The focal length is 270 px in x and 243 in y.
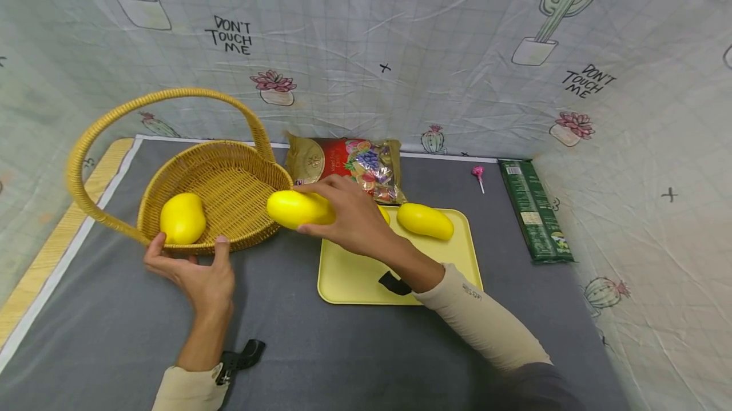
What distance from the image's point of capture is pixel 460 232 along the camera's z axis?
56.6 cm

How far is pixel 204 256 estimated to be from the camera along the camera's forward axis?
1.613ft

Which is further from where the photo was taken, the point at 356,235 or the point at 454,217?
the point at 454,217

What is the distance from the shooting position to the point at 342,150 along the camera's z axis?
0.61 m

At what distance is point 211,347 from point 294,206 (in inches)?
9.25

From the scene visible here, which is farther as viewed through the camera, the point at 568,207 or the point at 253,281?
the point at 568,207

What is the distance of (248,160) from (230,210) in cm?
12.5

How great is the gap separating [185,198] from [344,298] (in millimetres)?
352

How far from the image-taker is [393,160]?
2.052 ft

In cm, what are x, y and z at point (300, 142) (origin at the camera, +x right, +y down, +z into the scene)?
(-15.8, -16.5, 61.9)

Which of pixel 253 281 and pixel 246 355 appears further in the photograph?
pixel 253 281

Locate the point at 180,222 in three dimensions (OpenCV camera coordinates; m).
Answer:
(-0.325, 0.029, 0.463)

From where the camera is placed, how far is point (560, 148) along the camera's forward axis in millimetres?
610

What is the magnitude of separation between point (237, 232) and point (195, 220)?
7.2cm

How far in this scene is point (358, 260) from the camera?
524 millimetres

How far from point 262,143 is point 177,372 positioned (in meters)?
0.39

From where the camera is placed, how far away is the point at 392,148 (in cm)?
64.7

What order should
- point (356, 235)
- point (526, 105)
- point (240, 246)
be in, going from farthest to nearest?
point (526, 105), point (240, 246), point (356, 235)

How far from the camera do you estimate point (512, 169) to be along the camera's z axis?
0.67m

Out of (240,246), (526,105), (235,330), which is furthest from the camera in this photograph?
(526,105)

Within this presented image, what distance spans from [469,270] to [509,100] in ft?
1.30

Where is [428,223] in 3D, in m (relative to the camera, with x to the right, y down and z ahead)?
(0.120, 0.036, 0.540)

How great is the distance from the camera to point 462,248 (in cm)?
54.9
